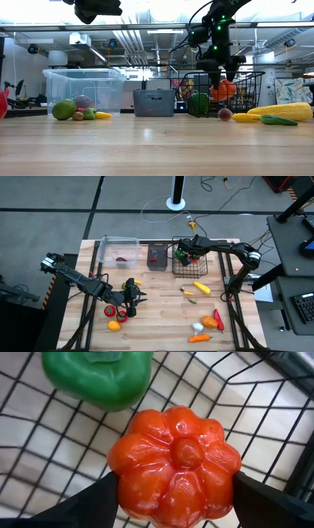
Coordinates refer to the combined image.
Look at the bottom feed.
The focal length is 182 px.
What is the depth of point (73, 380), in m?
0.112
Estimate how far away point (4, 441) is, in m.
0.169
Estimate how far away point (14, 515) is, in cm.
17.9
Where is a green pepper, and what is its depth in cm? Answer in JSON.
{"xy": [99, 374], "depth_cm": 11.2}
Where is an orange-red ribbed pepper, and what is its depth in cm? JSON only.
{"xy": [174, 467], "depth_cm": 9.7}
